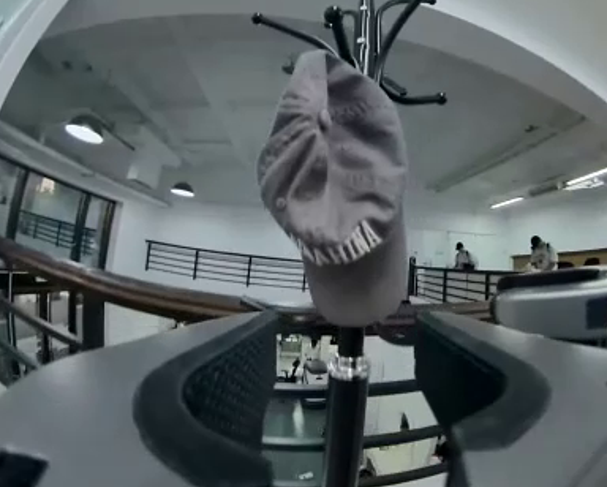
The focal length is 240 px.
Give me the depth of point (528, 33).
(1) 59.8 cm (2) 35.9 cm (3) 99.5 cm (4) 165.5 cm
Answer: 1
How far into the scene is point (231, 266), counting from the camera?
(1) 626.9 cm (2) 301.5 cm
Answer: 1
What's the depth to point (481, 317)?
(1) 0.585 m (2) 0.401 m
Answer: 1
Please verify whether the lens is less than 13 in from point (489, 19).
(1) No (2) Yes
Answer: 1
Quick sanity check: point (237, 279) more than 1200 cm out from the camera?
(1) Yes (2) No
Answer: 2
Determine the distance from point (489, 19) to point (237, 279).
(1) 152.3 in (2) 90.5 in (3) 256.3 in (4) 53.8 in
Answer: 3
